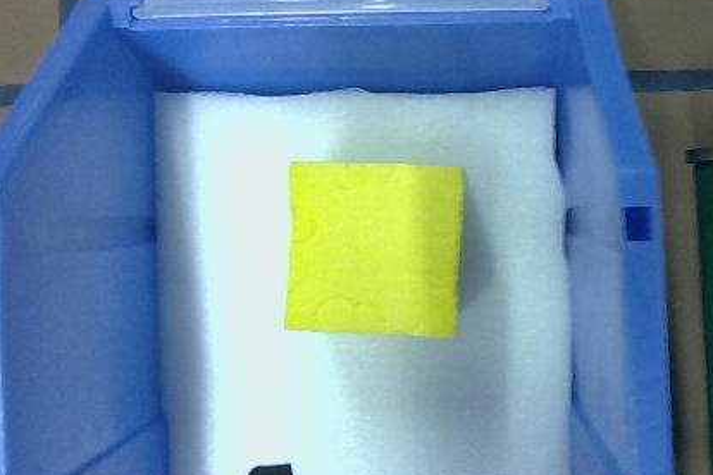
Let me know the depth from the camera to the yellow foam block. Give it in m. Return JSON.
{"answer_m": 0.272}

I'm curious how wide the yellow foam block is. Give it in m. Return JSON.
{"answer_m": 0.057}

